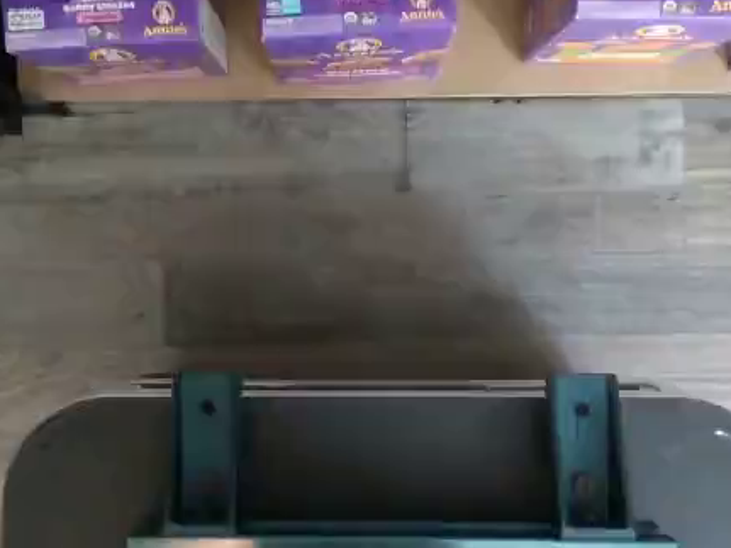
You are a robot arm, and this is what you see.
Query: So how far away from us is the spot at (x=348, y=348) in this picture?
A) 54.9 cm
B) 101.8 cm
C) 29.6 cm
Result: B
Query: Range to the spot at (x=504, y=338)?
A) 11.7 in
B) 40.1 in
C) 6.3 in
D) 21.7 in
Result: B
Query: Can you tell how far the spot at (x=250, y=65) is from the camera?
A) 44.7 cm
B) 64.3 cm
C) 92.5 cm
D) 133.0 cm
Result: C
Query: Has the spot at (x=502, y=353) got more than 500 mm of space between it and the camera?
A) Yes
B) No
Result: A
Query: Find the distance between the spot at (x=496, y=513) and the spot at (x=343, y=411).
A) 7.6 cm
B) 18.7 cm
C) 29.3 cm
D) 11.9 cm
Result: D
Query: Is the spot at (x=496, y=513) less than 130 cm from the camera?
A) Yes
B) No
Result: A
